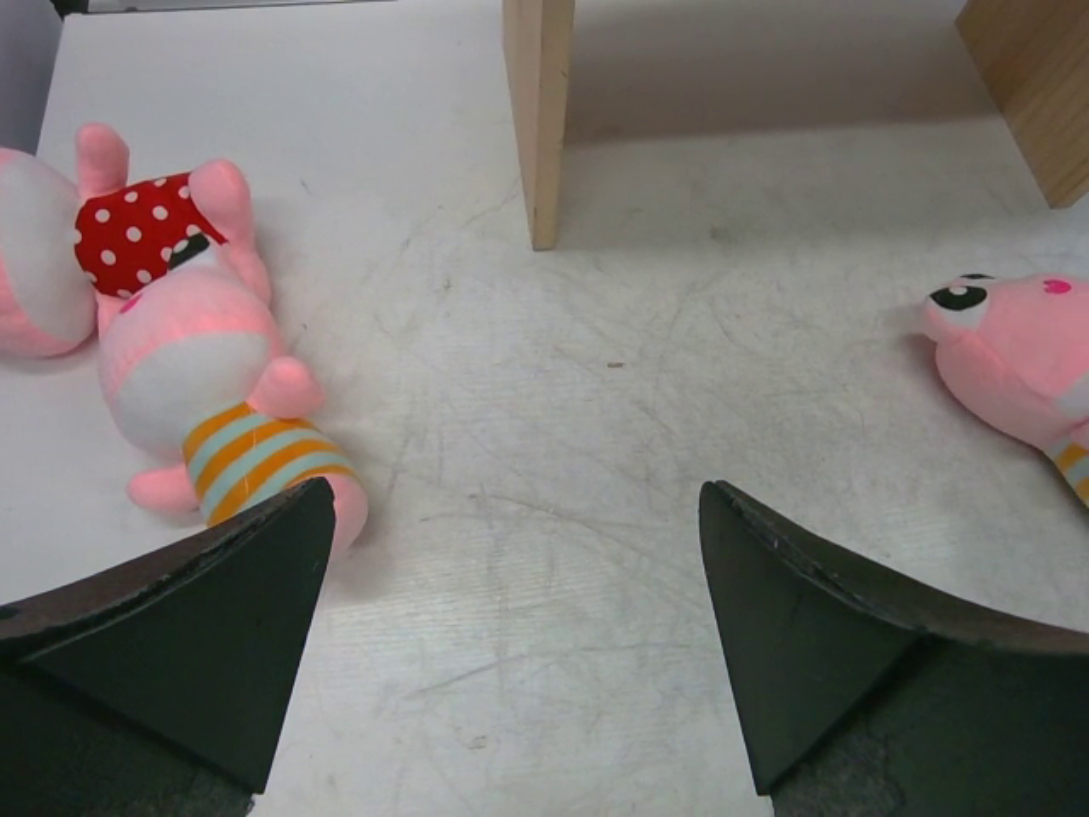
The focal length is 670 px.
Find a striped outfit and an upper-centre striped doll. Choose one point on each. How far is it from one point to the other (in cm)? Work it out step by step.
Striped outfit: at (244, 455), depth ≈ 32.0 cm
Upper-centre striped doll: at (206, 392), depth ≈ 32.4 cm
Offset across the image ≈ 3.7 cm
Depth offset = 32.4 - 32.0 = 0.4 cm
Distance = √(offset across the image² + depth offset²) = √(3.7² + 0.4²) = 3.7 cm
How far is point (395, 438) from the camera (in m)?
0.403
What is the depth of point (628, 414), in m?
0.414
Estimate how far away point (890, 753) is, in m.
0.070
